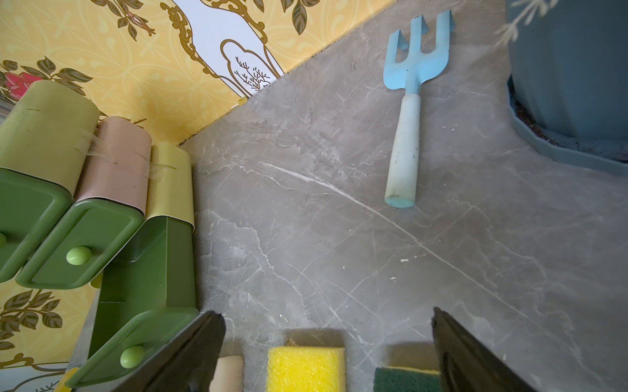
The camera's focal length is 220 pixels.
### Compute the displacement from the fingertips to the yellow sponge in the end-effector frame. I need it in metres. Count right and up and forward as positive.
-0.015, -0.115, +0.042

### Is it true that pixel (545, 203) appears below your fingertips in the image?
no

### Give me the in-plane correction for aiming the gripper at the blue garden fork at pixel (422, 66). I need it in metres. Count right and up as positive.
+0.099, +0.099

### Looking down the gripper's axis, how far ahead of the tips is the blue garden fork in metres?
0.190

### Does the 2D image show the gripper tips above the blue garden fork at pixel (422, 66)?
no

